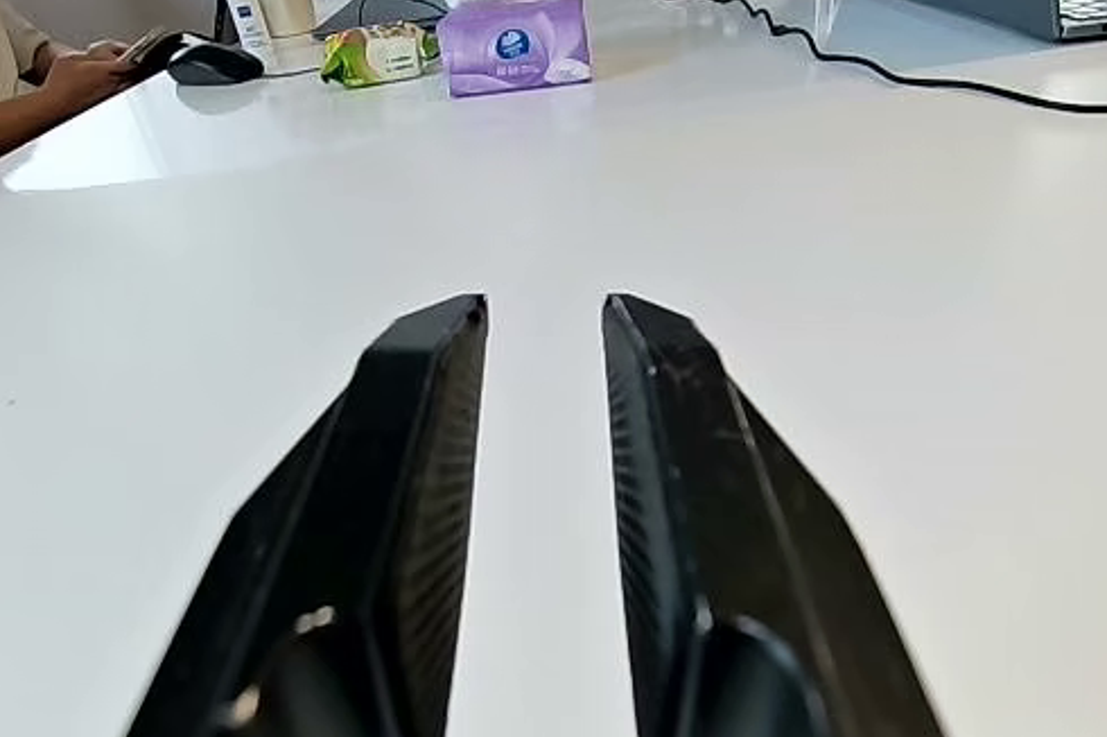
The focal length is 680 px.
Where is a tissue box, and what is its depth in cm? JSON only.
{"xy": [523, 41], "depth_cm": 53.4}
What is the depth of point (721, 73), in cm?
53.2
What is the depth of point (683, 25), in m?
0.692
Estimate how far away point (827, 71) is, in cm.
49.1
